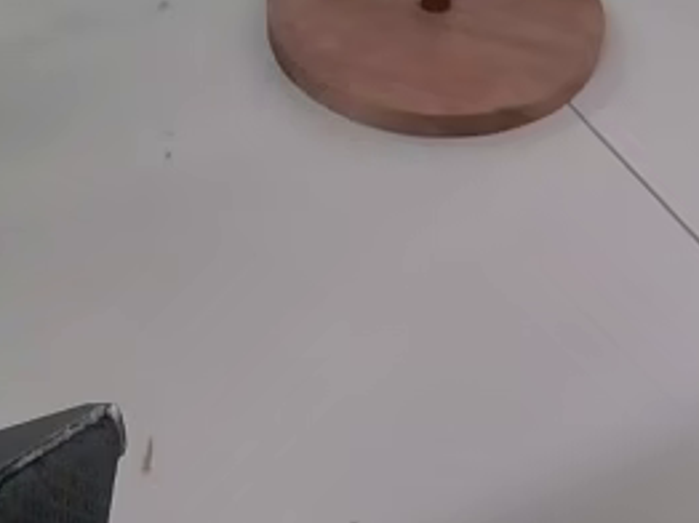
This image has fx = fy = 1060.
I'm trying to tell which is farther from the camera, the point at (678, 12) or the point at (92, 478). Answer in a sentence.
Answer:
That would be the point at (678, 12).
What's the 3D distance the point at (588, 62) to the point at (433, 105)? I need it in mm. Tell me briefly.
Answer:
Roughly 71 millimeters in a straight line.
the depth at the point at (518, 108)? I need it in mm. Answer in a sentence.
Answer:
The point at (518, 108) sits about 419 millimeters away.
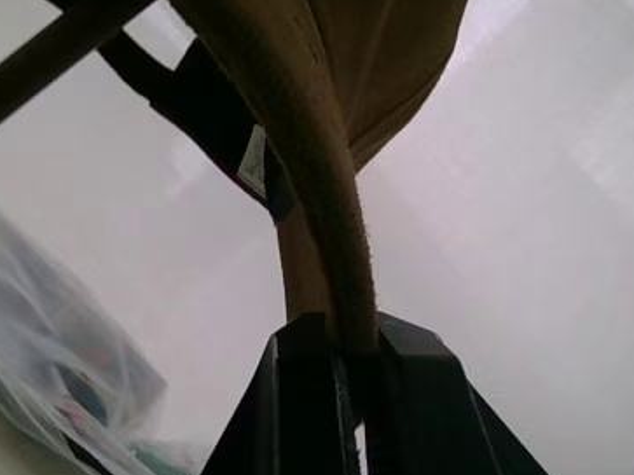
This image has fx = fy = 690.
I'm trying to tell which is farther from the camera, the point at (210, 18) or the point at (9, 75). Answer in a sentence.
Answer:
That would be the point at (9, 75).
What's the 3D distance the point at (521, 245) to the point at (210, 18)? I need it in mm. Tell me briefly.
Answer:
Roughly 756 millimeters in a straight line.
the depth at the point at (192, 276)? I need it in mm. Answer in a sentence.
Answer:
The point at (192, 276) sits about 659 millimeters away.
